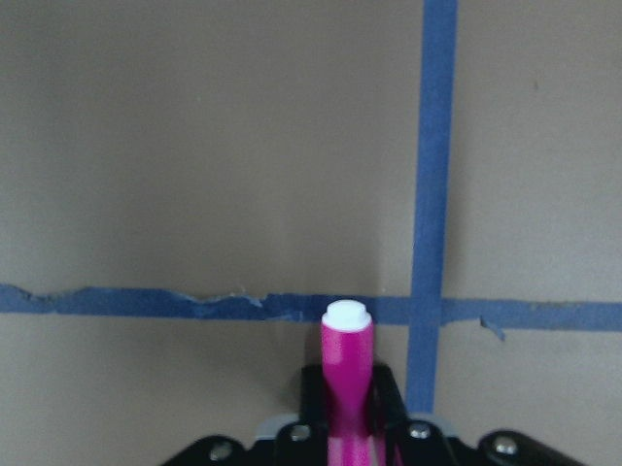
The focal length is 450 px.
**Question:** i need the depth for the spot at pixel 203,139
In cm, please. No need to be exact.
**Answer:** 14 centimeters

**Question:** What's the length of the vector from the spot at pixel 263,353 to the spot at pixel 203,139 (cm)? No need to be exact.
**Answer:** 7 centimeters

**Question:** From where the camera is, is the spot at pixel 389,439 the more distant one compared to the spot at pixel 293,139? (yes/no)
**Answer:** No

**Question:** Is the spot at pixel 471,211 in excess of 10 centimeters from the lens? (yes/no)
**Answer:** Yes

